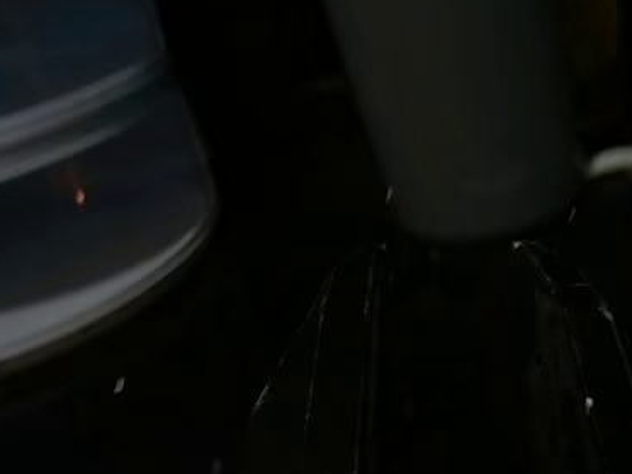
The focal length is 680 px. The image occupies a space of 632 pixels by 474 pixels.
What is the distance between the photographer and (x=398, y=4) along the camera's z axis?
0.286 meters

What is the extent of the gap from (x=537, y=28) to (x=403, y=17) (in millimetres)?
62

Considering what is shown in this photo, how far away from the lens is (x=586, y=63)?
420 mm

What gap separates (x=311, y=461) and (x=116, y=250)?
0.333m

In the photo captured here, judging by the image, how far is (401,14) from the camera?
0.287 m

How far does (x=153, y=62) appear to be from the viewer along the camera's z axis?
0.374 metres

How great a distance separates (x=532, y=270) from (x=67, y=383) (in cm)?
29.0

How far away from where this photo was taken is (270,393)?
0.076m

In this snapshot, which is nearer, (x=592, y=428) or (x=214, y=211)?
(x=592, y=428)

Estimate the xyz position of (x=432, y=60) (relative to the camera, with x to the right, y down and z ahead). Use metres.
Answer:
(0.052, -0.078, 0.293)

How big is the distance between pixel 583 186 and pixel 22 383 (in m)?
0.296

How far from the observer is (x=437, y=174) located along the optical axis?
1.071ft

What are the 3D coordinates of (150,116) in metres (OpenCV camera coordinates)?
(-0.087, -0.065, 0.372)

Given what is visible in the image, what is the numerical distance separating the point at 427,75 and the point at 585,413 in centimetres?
24.8

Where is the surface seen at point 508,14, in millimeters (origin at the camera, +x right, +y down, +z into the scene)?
(84, -97, 284)

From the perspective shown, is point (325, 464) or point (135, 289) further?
point (135, 289)

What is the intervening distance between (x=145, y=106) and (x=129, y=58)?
30 mm

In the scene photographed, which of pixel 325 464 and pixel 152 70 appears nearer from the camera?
pixel 325 464

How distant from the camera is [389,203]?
386mm

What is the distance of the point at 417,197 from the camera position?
0.344 meters

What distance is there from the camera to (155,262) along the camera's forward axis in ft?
1.236

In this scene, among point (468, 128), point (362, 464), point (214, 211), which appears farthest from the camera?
point (214, 211)

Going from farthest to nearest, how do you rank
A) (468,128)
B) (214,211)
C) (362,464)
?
(214,211) > (468,128) > (362,464)
